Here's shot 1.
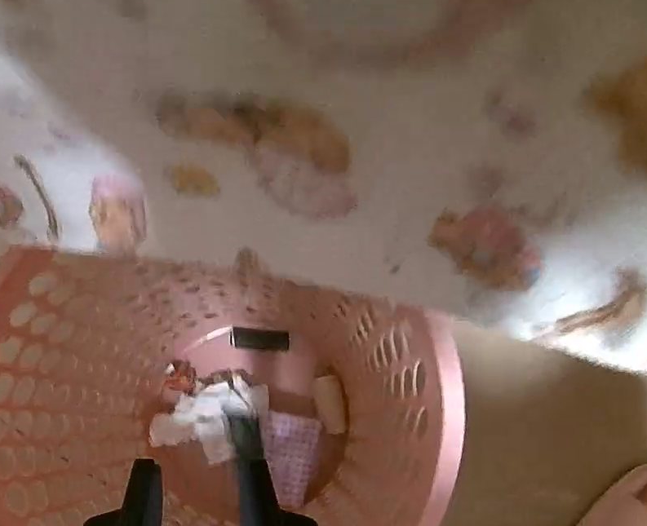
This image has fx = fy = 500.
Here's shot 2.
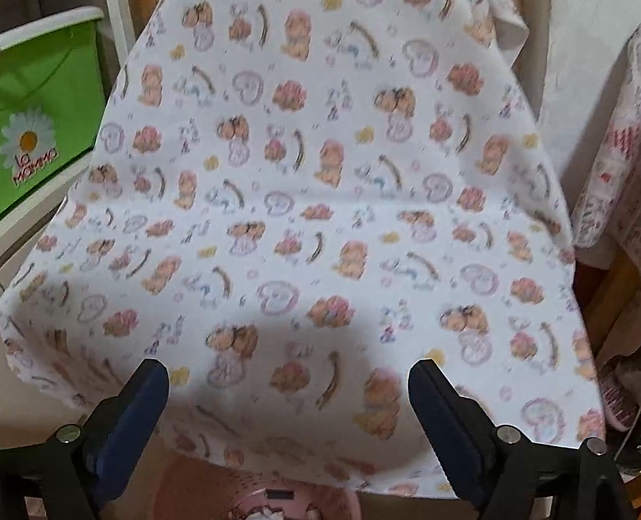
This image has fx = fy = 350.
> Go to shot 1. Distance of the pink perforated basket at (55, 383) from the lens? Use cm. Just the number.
26.9
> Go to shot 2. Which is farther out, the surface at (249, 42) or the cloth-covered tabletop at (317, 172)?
cloth-covered tabletop at (317, 172)
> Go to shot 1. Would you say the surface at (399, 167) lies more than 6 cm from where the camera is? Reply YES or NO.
YES
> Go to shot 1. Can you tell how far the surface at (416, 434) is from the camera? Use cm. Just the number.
22.3
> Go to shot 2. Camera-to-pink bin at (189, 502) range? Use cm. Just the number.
35.1
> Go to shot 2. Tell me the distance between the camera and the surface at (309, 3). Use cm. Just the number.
24.1
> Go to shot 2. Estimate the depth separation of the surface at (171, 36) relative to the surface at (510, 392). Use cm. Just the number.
9.2
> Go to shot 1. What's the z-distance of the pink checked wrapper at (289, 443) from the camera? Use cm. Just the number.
37.2
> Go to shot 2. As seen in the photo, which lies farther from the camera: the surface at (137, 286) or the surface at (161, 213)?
surface at (161, 213)
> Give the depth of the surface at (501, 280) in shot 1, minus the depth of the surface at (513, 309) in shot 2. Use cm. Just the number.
-13.7
